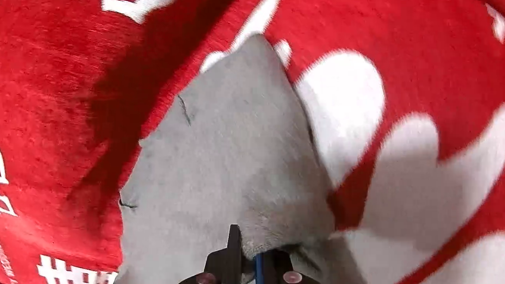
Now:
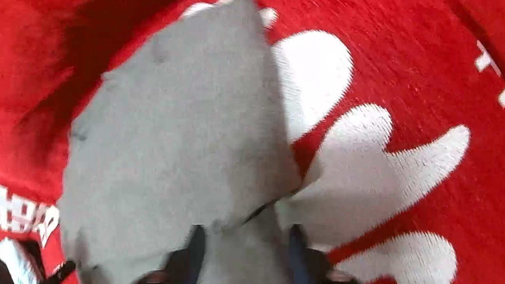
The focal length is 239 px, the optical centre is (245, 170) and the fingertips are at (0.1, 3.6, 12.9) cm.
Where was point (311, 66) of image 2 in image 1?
[342, 92]
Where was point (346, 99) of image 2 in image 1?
[386, 116]
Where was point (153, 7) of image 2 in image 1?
[169, 68]
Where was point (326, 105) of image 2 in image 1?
[368, 129]
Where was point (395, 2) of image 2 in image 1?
out of view
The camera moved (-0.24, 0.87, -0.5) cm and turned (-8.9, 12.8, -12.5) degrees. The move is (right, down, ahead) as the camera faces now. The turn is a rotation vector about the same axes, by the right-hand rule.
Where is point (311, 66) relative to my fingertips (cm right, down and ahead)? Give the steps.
Same point in image 1: (342, 92)
Lens distortion: too large to triangulate
Estimated depth ≈ 13.5 cm
Right of the camera ≈ 4.1 cm
Down from the camera ≈ -6.5 cm
From the fingertips = (right, down, depth) - fingertips = (4.1, -6.5, 13.5) - (0.1, 3.6, 12.9) = (4.0, -10.1, 0.6) cm
Between the fingers? no
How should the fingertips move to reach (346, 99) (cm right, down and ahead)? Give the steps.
Same point in image 1: (386, 116)
Lens distortion: too large to triangulate
Estimated depth ≈ 12.5 cm
Right of the camera ≈ 5.8 cm
Down from the camera ≈ -4.1 cm
From the fingertips = (right, down, depth) - fingertips = (5.8, -4.1, 12.5) - (0.1, 3.6, 12.9) = (5.7, -7.7, -0.4) cm
Between the fingers? no
